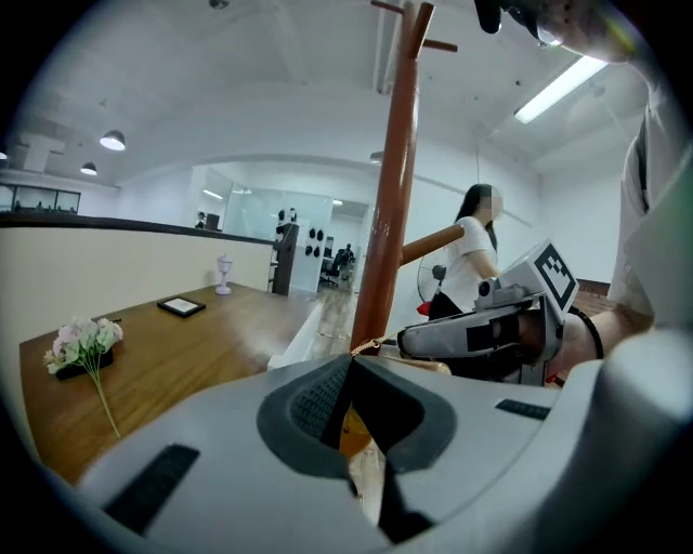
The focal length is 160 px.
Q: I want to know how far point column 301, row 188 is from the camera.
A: Roughly 11.7 feet
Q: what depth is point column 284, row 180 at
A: Roughly 11.0 feet
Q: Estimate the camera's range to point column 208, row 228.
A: Roughly 6.5 feet
